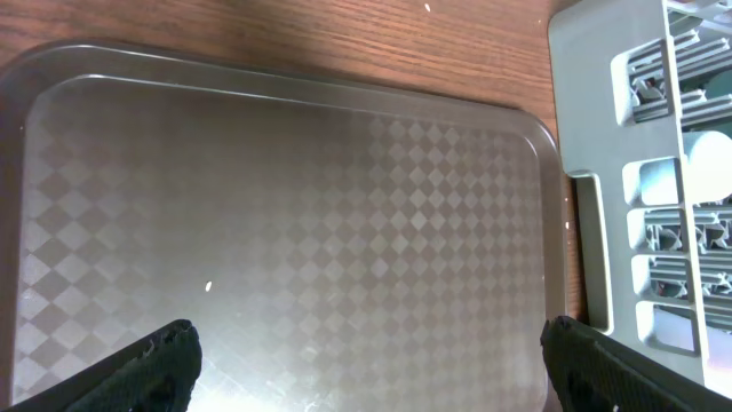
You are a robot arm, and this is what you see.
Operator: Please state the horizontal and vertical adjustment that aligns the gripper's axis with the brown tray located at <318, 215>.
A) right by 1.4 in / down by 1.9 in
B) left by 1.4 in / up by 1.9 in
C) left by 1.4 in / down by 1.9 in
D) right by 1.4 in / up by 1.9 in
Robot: C)
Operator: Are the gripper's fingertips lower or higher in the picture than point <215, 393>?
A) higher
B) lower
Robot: A)
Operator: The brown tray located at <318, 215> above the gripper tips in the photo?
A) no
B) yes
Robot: B)
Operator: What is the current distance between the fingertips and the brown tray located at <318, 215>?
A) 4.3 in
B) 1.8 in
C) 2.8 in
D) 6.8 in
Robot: D)
